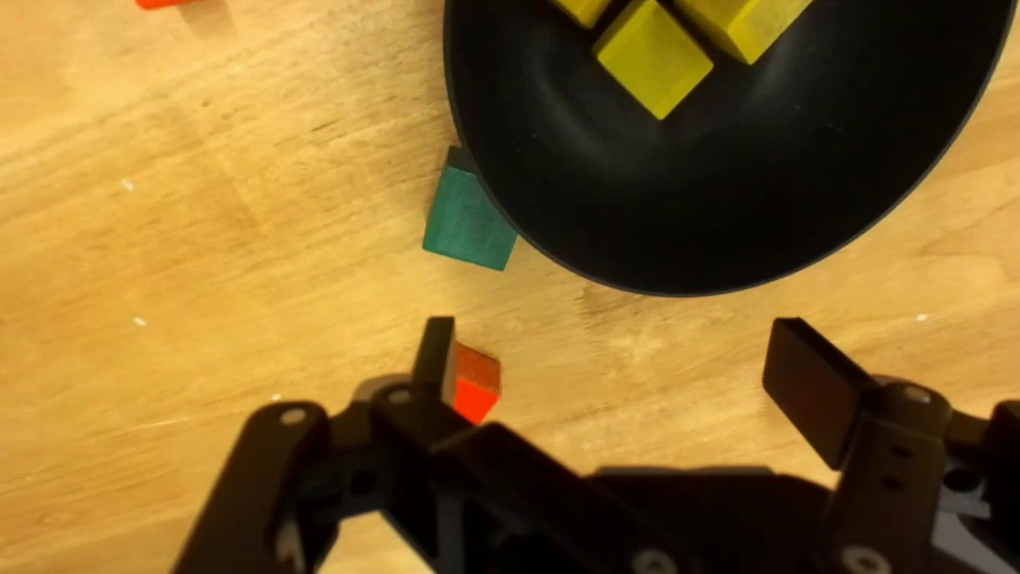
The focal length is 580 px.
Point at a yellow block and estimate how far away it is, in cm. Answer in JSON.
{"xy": [649, 54], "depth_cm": 21.7}
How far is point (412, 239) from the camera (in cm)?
27.7
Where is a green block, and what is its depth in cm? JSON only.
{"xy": [468, 233], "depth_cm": 24.5}
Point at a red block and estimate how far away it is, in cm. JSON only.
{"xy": [476, 389], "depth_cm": 28.9}
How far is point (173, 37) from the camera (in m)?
0.229
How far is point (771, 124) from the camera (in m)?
0.244
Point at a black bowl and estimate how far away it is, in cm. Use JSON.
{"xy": [692, 204], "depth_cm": 24.6}
